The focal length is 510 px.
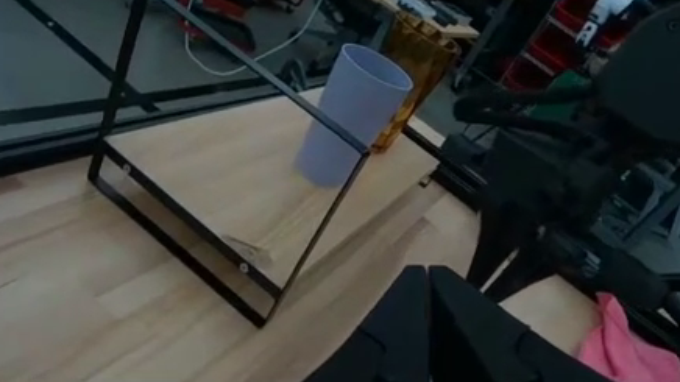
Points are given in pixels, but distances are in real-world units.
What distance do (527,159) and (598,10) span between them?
7.635 feet

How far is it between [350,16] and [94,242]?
121.70 inches

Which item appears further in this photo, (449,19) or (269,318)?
(449,19)

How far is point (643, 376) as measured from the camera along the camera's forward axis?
0.579 metres

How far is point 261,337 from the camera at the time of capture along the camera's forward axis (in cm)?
39.9

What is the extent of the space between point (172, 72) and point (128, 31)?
2244mm

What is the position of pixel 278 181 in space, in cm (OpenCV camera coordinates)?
(-5.8, -0.9, 49.4)

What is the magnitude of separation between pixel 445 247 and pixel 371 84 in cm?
26.2

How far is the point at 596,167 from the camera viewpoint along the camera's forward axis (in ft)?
0.929

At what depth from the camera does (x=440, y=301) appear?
3.32 inches

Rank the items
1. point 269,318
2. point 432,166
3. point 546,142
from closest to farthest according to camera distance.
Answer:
1. point 546,142
2. point 269,318
3. point 432,166

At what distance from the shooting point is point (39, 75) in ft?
6.489

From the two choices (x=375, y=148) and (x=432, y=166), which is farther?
(x=432, y=166)

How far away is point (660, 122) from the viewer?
242 millimetres

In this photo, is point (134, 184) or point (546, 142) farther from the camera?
point (134, 184)

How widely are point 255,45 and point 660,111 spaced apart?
2960 mm

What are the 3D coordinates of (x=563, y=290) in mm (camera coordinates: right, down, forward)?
(313, 140, 679)

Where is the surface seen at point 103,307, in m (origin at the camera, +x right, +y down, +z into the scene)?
(-0.163, 0.081, 0.361)

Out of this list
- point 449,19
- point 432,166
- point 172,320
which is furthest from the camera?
point 449,19

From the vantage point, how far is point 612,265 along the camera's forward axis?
0.924ft

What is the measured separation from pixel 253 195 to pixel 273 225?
37mm

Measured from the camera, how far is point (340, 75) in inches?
18.51

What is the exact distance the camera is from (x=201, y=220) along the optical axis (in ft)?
1.327
